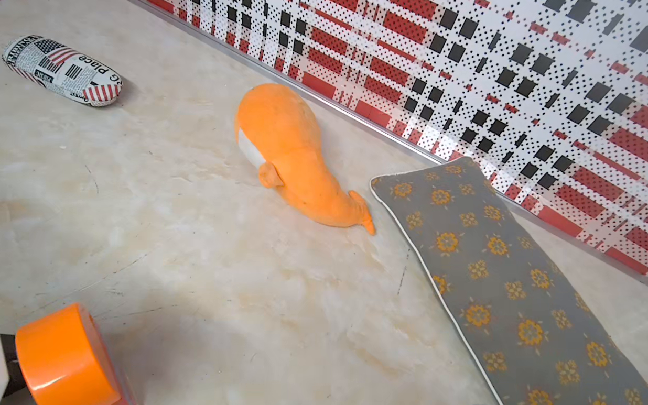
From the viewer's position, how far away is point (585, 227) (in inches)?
22.70

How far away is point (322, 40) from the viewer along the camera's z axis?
0.635 metres

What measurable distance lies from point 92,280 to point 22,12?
0.509 m

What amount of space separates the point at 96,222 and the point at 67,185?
0.064 m

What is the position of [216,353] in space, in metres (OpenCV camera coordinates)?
(-0.104, 0.137, 0.325)

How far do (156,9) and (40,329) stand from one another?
28.16 inches

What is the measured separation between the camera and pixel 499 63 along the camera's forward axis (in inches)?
20.83

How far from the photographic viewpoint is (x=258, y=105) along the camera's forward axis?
44.0 cm

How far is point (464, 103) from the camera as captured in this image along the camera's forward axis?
22.99 inches

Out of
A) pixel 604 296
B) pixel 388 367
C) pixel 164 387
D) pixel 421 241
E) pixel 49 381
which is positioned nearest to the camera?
pixel 49 381

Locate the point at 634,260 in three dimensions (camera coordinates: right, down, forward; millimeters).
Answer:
(491, 88, 561)

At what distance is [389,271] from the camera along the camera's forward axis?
43.6 cm

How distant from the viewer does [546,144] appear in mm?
555

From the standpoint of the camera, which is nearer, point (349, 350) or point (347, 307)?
point (349, 350)

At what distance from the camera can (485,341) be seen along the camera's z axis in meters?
0.366

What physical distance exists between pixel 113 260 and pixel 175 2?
1.813ft

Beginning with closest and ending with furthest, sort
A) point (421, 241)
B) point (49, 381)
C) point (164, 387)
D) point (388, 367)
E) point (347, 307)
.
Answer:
point (49, 381) < point (164, 387) < point (388, 367) < point (347, 307) < point (421, 241)

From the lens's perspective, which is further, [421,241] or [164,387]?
[421,241]

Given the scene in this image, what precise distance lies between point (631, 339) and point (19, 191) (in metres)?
0.763

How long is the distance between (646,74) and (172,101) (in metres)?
0.630

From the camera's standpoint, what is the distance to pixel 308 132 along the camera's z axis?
0.447 meters

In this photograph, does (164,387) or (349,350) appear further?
(349,350)

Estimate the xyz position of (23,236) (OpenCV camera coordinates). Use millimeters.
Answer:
(-312, 34, 357)
